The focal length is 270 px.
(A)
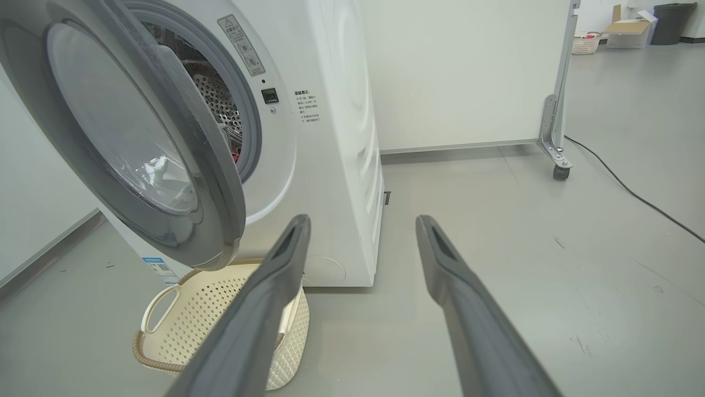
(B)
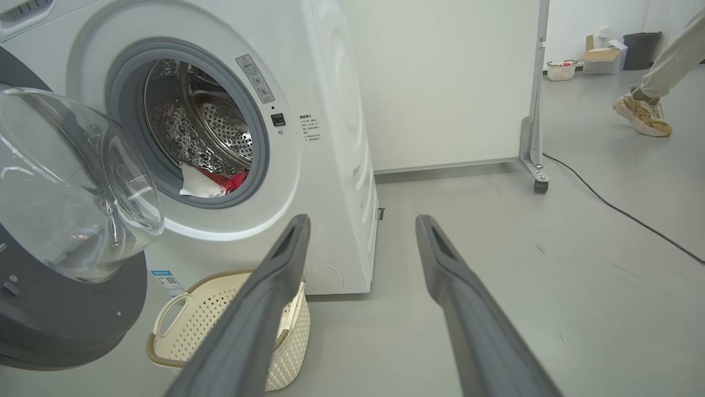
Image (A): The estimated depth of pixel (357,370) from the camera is 42 cm.
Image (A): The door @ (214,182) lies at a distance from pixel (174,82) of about 8 cm.
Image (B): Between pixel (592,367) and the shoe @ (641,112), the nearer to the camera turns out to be pixel (592,367).
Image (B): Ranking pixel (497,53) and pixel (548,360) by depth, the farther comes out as pixel (497,53).
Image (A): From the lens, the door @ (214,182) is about 24 cm away.
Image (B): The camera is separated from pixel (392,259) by 67 cm.
